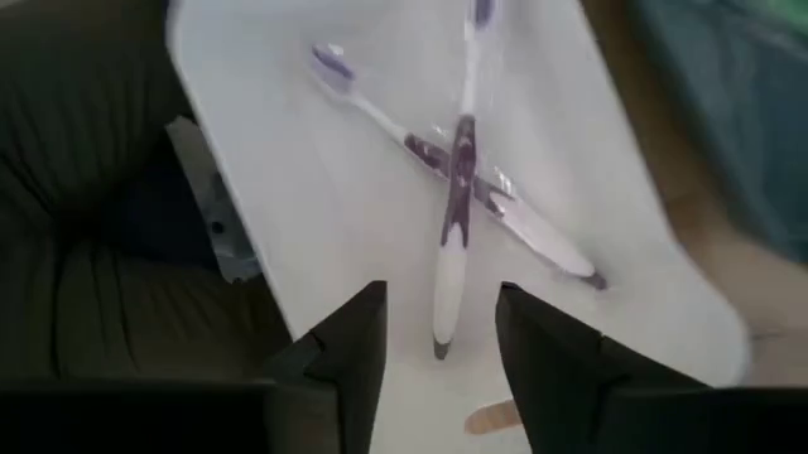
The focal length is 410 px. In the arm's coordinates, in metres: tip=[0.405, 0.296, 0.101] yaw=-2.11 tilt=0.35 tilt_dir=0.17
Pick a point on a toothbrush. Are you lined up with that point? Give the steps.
Toothbrush: at (506, 207)
Where the gripper would land: (470, 248)
Gap right in the image ≈ 0.016 m
Gap up in the image ≈ 0.019 m
Image right, in the arm's axes = (cos(yaw), sin(yaw)) = (cos(-2.11), sin(-2.11)) = (-0.513, -0.858)
Image up, in the arm's axes = (-sin(yaw), cos(yaw)) = (0.858, -0.513)
Move = gap right × image right + gap up × image up = 0.016 × (-0.513, -0.858) + 0.019 × (0.858, -0.513) = (0.008, -0.023) m
New position = tip + move = (0.405, 0.296) + (0.008, -0.023) = (0.413, 0.273) m
Length of the move = √(0.008² + (-0.023)²) = 0.024 m
Lined up (within 0.02 m)? 0.024 ≥ 0.02, so no
